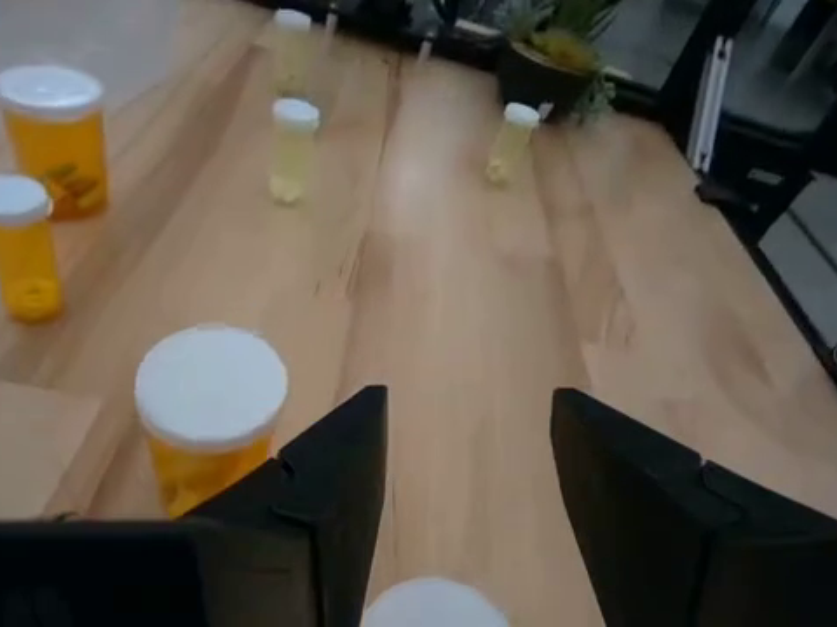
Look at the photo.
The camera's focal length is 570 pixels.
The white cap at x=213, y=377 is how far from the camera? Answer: 0.172 m
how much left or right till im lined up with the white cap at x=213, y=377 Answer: 0.075 m left
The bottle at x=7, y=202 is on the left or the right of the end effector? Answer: left
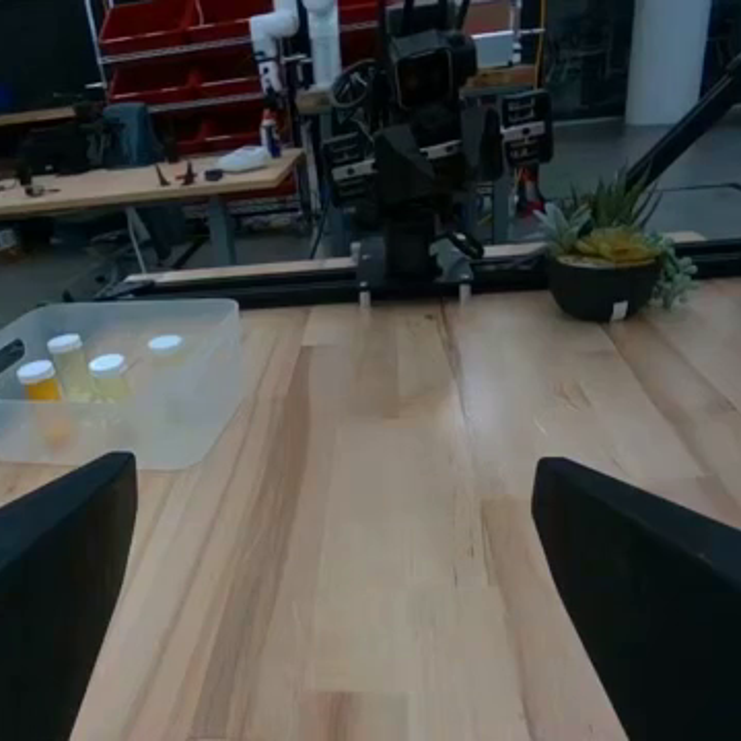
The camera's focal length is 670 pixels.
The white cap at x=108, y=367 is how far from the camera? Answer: 0.483 m
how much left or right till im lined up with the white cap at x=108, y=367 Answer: 0.143 m left
